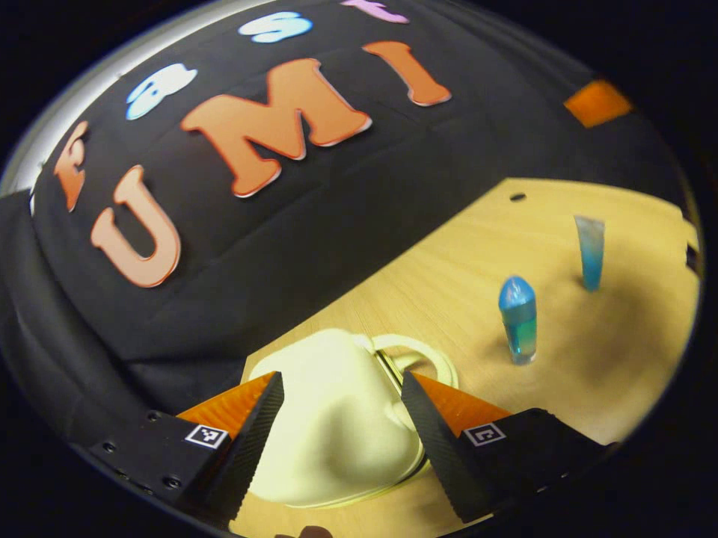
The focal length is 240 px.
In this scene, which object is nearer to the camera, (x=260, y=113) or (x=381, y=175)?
(x=260, y=113)

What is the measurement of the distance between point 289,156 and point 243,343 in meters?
0.62

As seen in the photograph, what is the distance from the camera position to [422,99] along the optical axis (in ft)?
1.28

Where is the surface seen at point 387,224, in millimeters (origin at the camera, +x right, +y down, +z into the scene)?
(70, -124, 578)

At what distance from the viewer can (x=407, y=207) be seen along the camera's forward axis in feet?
1.85

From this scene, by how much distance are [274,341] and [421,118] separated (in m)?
0.79

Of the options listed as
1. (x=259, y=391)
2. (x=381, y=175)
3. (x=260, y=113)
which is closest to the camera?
(x=259, y=391)

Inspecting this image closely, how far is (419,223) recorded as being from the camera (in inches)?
23.50

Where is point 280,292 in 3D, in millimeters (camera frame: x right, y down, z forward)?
(-205, 70, 596)

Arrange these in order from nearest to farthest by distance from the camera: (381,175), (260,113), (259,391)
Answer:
(259,391), (260,113), (381,175)

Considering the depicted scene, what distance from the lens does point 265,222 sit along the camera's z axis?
1.632ft

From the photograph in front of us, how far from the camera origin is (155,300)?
1.684 feet

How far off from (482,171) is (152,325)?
1099 mm

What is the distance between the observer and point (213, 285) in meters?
0.54

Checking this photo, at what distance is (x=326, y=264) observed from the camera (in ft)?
1.94

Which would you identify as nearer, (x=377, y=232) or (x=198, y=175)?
(x=198, y=175)

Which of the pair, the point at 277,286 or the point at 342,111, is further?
the point at 277,286

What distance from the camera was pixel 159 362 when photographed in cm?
60.4

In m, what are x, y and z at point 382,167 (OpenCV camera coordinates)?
(0.057, -0.264, 0.504)

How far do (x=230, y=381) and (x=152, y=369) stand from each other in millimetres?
337

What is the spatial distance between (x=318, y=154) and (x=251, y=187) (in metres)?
0.16

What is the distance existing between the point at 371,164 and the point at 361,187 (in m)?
0.06

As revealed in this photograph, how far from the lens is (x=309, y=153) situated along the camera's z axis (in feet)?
1.46
